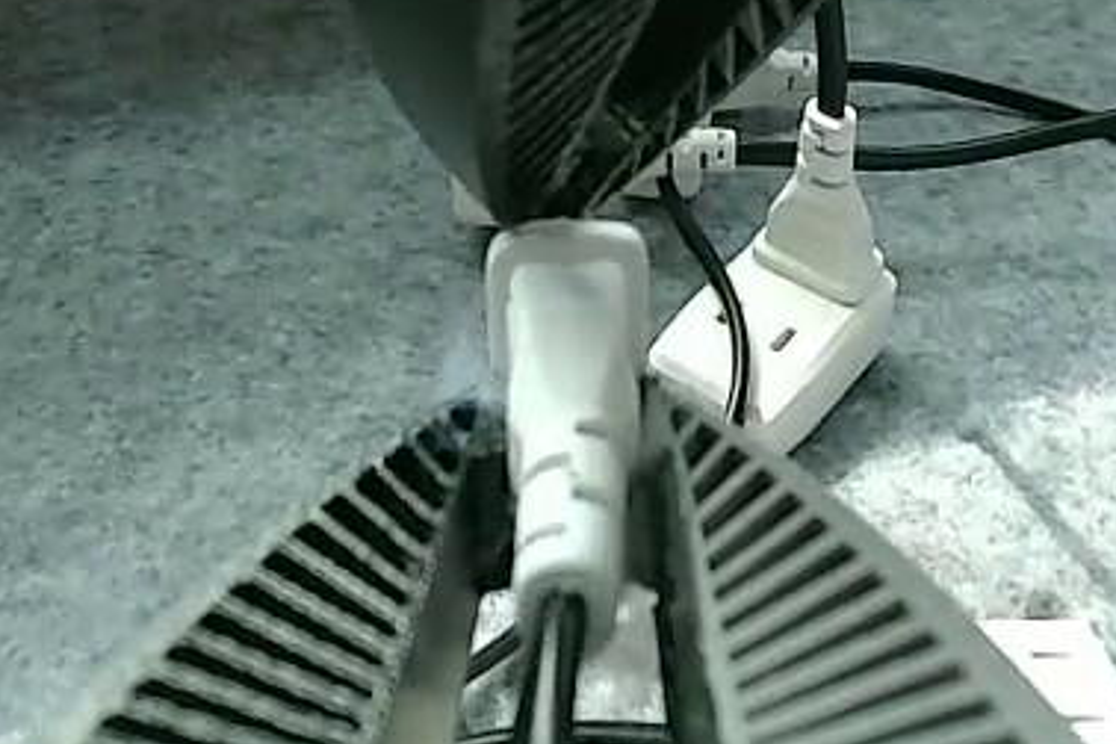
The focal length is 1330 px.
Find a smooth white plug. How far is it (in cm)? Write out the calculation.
Location: (565, 281)
Opposite edges: (509, 435), (639, 435)
Apparent span = 639 − 509 = 130 px
Physical span ≈ 1.2 cm
Distance from the camera = focal length × physical span ÷ apparent span = 1330 × 1.2 ÷ 130 = 12.3 cm
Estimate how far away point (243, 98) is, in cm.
39.3
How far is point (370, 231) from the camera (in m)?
0.341
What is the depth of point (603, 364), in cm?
12.2
